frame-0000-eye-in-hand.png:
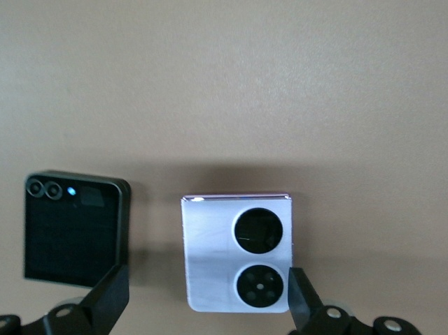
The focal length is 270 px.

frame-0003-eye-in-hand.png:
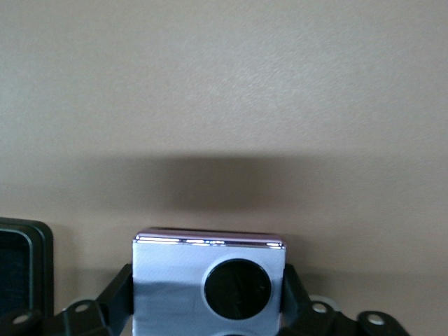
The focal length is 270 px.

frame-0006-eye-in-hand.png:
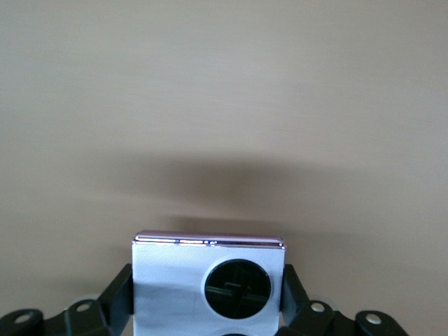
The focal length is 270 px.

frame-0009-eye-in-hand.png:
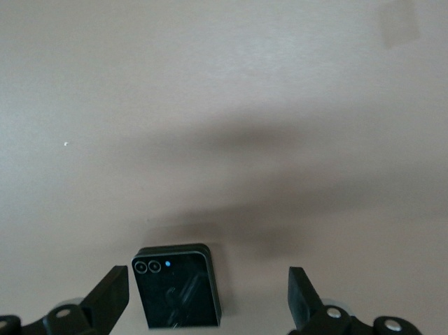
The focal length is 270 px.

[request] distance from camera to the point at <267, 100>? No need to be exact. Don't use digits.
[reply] Two hundred eleven millimetres
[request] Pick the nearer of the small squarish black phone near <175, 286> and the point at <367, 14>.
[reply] The point at <367, 14>
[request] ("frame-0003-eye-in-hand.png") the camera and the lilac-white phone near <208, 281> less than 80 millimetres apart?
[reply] Nope
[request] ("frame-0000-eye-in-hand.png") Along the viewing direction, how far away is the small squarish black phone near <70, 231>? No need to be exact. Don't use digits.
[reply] One hundred ninety-five millimetres
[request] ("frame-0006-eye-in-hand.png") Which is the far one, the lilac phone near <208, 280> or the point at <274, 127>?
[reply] The point at <274, 127>
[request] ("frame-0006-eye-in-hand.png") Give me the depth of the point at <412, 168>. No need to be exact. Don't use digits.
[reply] One hundred ninety-eight millimetres
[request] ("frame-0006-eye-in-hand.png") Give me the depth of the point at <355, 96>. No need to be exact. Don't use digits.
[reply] One hundred ninety-one millimetres
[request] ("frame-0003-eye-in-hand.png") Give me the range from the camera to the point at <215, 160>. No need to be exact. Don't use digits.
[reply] One hundred forty millimetres
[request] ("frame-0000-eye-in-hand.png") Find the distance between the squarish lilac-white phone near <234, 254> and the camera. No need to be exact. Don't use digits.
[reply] One hundred eighty-five millimetres
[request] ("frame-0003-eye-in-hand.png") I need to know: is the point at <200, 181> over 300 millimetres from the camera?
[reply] Nope
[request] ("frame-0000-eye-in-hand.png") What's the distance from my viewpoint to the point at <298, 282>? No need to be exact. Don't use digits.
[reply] One hundred twenty-nine millimetres
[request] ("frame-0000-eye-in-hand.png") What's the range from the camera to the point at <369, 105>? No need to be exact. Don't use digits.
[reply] One hundred seventy-eight millimetres
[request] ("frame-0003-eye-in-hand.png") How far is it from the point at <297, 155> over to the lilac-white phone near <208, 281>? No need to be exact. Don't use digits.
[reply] Seventy-six millimetres
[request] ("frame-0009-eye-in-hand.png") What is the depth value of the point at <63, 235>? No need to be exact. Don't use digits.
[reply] Two hundred sixty-three millimetres
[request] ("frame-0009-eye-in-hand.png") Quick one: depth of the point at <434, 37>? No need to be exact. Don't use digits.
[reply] One hundred eighty-eight millimetres
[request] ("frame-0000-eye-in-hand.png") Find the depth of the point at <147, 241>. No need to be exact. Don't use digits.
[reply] Two hundred six millimetres
